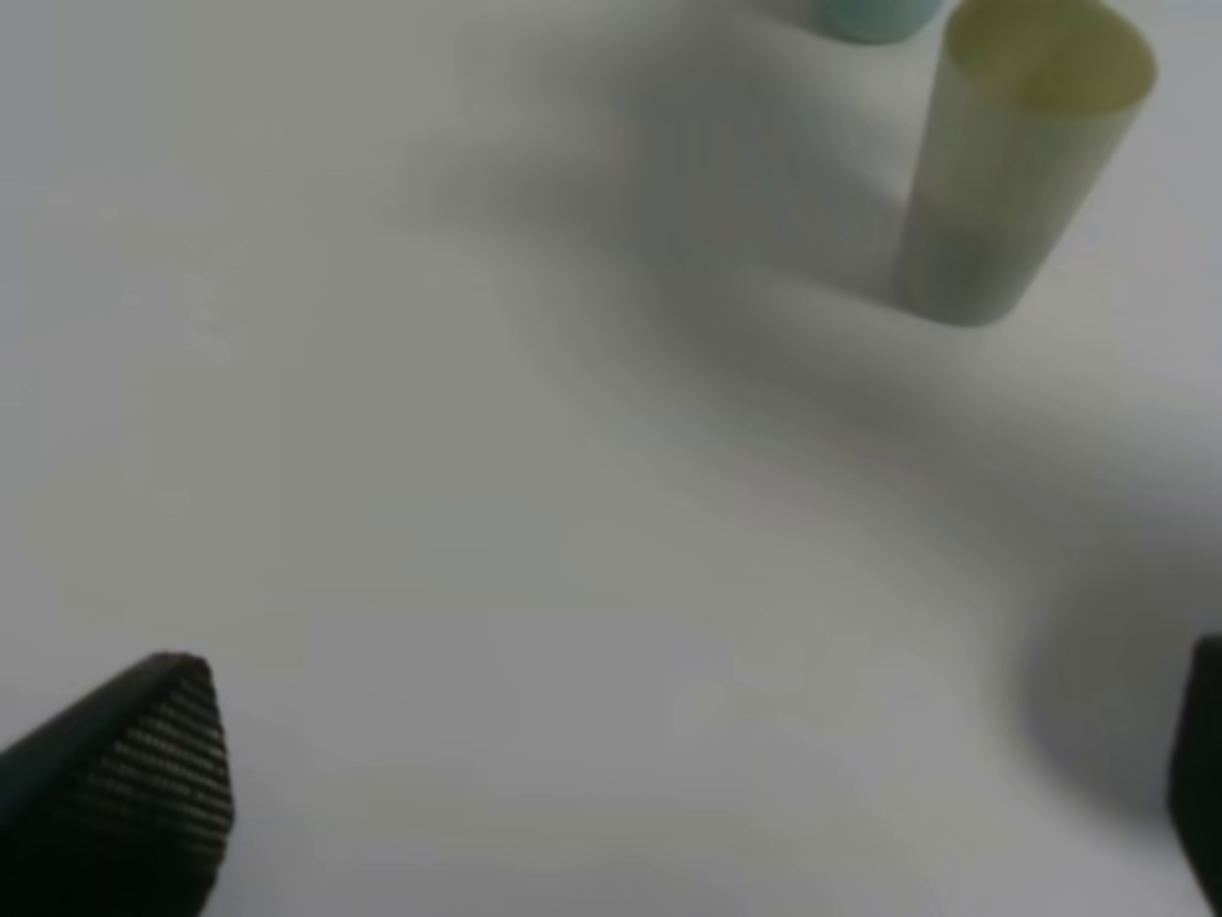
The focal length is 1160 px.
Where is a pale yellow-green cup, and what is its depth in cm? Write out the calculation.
Pixel: (1041, 85)
Opposite edges: (924, 140), (1096, 177)
Span in pixels = √((1096 - 924)² + (177 - 140)²) = 176 px
Real span ≈ 5.1 cm
Depth = focal length × real span / span in pixels = 1160 × 5.1 / 176 = 33.6 cm
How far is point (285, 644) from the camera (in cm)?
31.4
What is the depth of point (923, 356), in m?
0.393
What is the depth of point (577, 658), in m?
0.314
